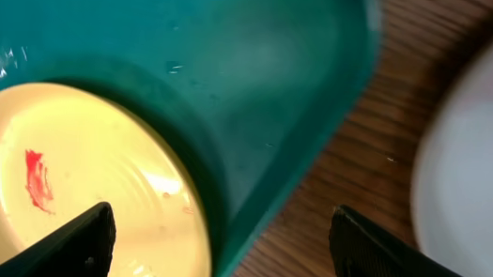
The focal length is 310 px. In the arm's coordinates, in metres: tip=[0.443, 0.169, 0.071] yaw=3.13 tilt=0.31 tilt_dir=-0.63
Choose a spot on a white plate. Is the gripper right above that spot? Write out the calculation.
White plate: at (469, 175)
Going straight down, the gripper lands at: (255, 141)
Error right in the image ≈ 0.097 m
Error up in the image ≈ -0.004 m
Image right, in the arm's axes = (cos(yaw), sin(yaw)) = (cos(3.13), sin(3.13)) = (-1.000, 0.012)
Image up, in the arm's axes = (-sin(yaw), cos(yaw)) = (-0.012, -1.000)
Move = error right × image right + error up × image up = 0.097 × (-1.000, 0.012) + (-0.004) × (-0.012, -1.000) = (-0.097, 0.005) m
Goal = tip + move = (0.443, 0.169) + (-0.097, 0.005) = (0.346, 0.174) m
Length of the move = √((-0.097)² + 0.005²) = 0.097 m
Lined up (within 0.02 m)? 0.097 ≥ 0.02, so no
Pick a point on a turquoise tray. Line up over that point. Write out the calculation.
Turquoise tray: at (214, 31)
Going straight down, the gripper lands at: (255, 141)
Error right in the image ≈ -0.023 m
Error up in the image ≈ 0.058 m
Image right, in the arm's axes = (cos(yaw), sin(yaw)) = (cos(3.13), sin(3.13)) = (-1.000, 0.012)
Image up, in the arm's axes = (-sin(yaw), cos(yaw)) = (-0.012, -1.000)
Move = error right × image right + error up × image up = -0.023 × (-1.000, 0.012) + 0.058 × (-0.012, -1.000) = (0.022, -0.058) m
Goal = tip + move = (0.443, 0.169) + (0.022, -0.058) = (0.465, 0.111) m
Length of the move = √(0.022² + (-0.058)²) = 0.062 m
Lined up already (within 0.02 m)? 0.062 ≥ 0.02, so no
